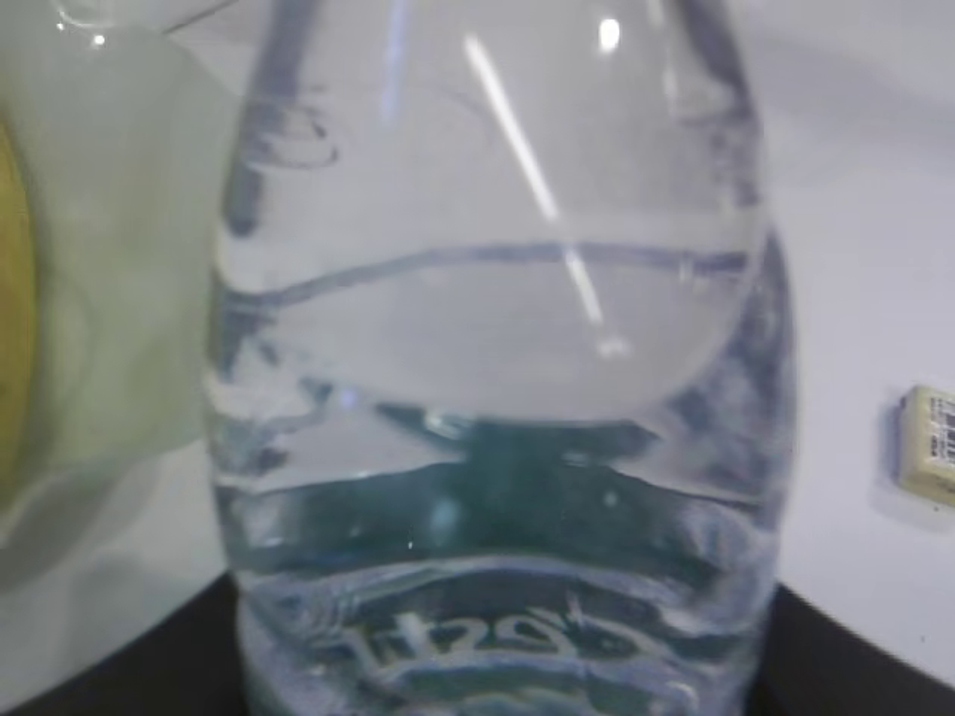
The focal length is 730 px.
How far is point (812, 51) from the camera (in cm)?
35.9
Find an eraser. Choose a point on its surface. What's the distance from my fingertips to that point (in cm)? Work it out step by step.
Where the fingertips would meet: pixel (493, 525), depth ≈ 12.0 cm
Eraser: pixel (927, 442), depth ≈ 21.3 cm
Forward = object depth - fingertip depth = 21.3 - 12.0 = 9.3 cm
Right of the fingertips ≈ 12.7 cm
Down from the fingertips ≈ 0.0 cm
Straight-line distance = √(forward² + right² + down²) = √(9.3² + 12.7² + 0.0²) = 15.7 cm
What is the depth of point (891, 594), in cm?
19.4
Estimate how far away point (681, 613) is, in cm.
9.1
